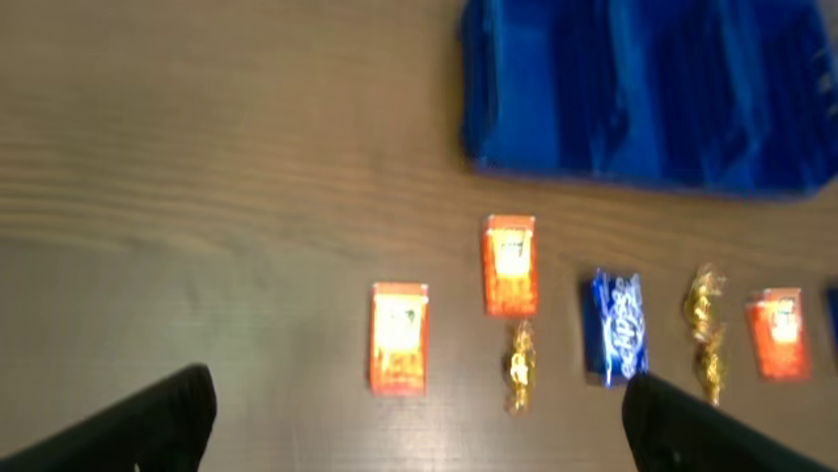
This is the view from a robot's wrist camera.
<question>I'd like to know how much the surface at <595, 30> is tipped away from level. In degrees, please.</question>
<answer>88</answer>
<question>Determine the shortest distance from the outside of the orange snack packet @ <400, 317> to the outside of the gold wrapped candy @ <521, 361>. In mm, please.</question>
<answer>60</answer>
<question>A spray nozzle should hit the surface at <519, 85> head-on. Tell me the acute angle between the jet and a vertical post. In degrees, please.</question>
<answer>1</answer>
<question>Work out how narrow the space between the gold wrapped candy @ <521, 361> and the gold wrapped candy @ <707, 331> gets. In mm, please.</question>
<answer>141</answer>
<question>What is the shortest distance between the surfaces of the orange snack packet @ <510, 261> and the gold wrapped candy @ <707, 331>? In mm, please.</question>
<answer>138</answer>
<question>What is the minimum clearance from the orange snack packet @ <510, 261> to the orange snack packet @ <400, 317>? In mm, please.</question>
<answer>43</answer>
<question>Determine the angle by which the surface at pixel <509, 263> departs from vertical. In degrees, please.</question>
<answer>81</answer>
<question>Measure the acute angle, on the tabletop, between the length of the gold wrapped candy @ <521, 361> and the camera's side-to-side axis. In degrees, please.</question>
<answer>78</answer>
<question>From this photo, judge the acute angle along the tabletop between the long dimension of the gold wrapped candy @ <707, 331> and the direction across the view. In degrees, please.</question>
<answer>77</answer>
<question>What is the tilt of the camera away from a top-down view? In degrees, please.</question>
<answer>20</answer>
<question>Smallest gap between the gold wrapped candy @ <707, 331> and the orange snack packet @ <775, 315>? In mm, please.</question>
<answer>27</answer>
